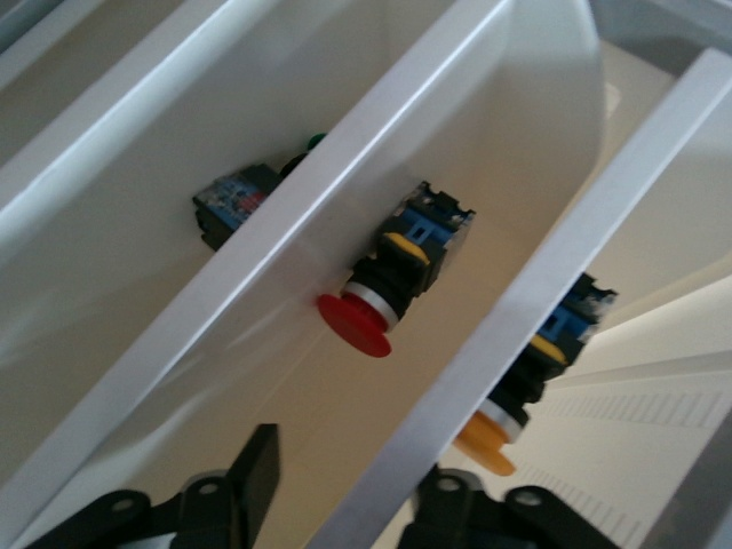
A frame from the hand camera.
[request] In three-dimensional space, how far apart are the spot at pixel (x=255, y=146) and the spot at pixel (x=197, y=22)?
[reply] 6.2 cm.
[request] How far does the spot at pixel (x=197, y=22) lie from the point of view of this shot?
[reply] 13.5 cm.
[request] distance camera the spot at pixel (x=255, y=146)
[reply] 19.3 cm.
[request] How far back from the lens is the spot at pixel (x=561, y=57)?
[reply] 15.8 cm.
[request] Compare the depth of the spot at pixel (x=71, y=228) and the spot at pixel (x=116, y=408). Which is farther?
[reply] The spot at pixel (x=71, y=228).
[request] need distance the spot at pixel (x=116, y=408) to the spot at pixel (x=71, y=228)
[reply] 6.9 cm.
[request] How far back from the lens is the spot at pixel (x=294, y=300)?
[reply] 15.5 cm.
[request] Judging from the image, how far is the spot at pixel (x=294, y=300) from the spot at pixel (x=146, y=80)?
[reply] 8.2 cm.
